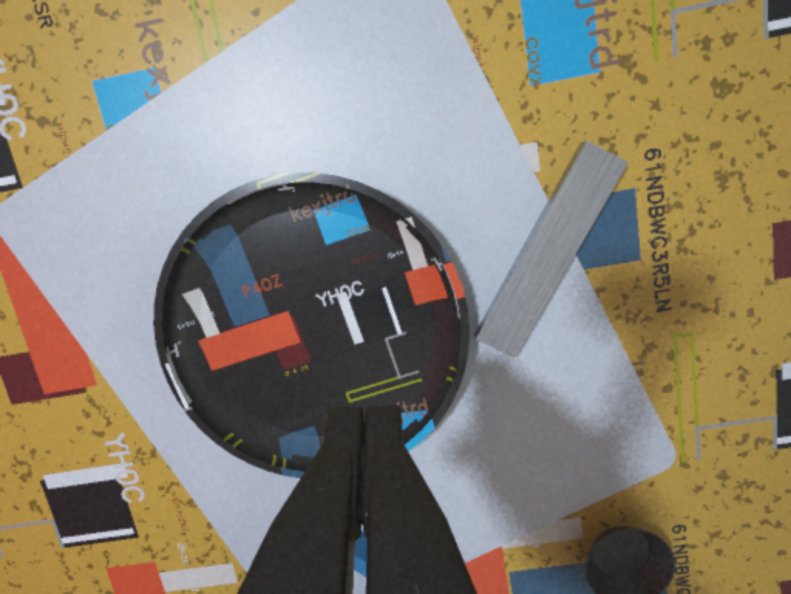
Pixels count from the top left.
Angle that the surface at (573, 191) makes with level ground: 0°
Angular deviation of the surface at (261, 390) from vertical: 90°
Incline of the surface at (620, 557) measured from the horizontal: 0°
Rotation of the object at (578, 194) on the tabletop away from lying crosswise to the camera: 64°
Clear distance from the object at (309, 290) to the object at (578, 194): 0.9 centimetres
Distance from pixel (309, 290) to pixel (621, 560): 26.9 centimetres
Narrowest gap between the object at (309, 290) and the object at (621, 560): 12.9 centimetres
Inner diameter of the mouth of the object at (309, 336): 16.9 centimetres
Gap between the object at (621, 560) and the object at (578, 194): 12.8 centimetres
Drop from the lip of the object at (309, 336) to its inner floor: 1.7 centimetres
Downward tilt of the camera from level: 78°
